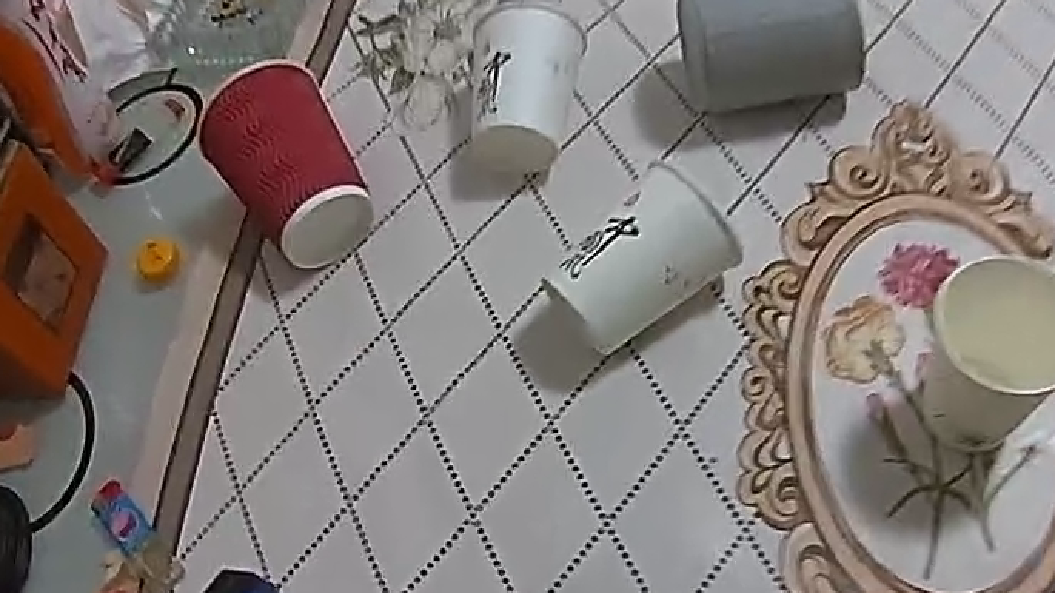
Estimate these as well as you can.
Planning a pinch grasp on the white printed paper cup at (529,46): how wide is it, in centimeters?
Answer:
Around 5.9 centimeters.
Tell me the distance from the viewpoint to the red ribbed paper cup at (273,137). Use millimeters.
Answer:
Around 509 millimeters.
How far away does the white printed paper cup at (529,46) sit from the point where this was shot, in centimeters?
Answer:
Around 55.1 centimeters.
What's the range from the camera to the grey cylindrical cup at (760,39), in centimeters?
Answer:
Around 53.9 centimeters.
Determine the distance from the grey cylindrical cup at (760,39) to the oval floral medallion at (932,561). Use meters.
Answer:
Around 0.307 meters.
